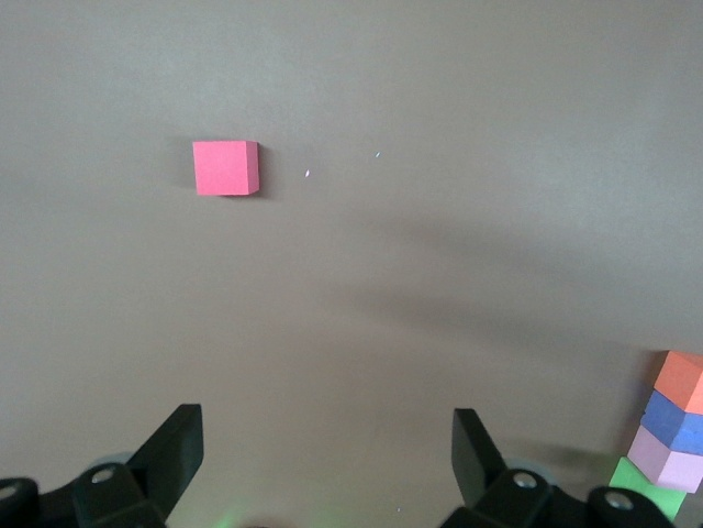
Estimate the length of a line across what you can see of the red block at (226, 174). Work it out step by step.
Real size ≈ 6.1 cm
Opposite edges: (226, 141), (226, 196)
Size in pixels = 196 − 141 = 55 px
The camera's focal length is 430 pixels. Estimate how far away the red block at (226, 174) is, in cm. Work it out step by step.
Depth = focal length × real size / size in pixels = 430 × 6.1 / 55 = 47.7 cm
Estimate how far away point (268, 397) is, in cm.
61.9
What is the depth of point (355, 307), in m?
0.584
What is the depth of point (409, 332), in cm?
59.4
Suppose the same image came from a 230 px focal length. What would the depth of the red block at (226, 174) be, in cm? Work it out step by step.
Depth = focal length × real size / size in pixels = 230 × 6.1 / 55 = 25.5 cm
